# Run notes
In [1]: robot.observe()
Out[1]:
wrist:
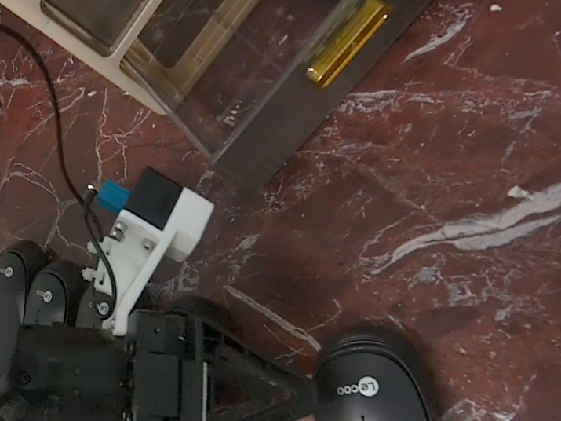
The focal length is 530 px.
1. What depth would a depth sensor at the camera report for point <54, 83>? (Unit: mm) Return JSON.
{"result_mm": 530}
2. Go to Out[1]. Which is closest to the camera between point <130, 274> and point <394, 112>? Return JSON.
{"result": "point <130, 274>"}
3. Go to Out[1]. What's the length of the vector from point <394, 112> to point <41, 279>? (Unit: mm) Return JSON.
{"result_mm": 291}
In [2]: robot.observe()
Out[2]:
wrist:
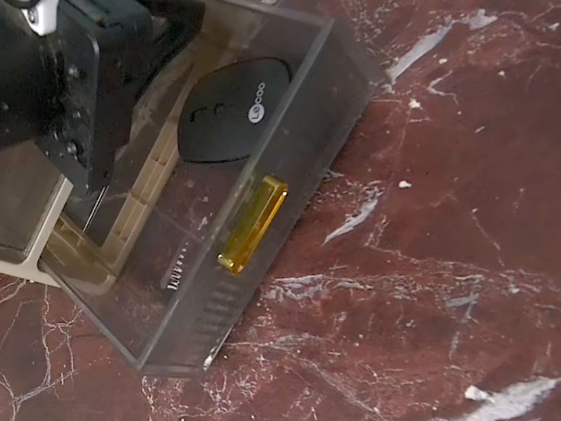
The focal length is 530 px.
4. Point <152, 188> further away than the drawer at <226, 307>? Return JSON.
{"result": true}
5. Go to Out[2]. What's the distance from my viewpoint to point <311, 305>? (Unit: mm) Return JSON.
{"result_mm": 317}
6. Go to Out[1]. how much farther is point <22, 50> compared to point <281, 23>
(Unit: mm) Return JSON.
{"result_mm": 145}
